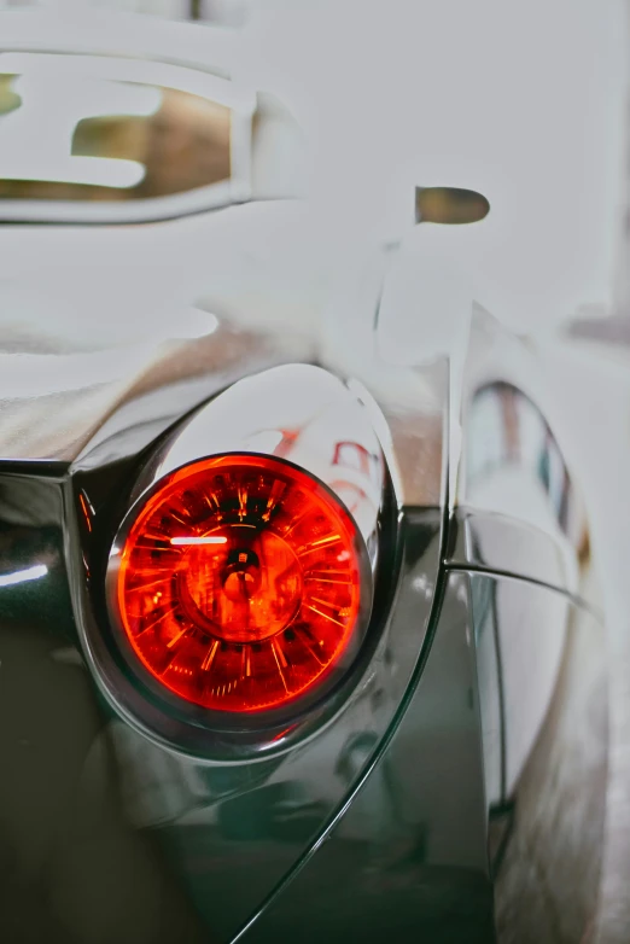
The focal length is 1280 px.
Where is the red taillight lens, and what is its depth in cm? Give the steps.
Position in the image: (240, 583)
Opposite edges: (226, 709), (255, 455)
Span in the image = sqrt((255 - 226)**2 + (709 - 455)**2) = 256 px
Actual span ~ 13.0 cm
Depth = focal length * actual span / span in the image = 1280 * 13.0 / 256 = 65.0 cm
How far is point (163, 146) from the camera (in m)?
0.942
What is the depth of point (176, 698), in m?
0.664
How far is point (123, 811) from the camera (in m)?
0.670
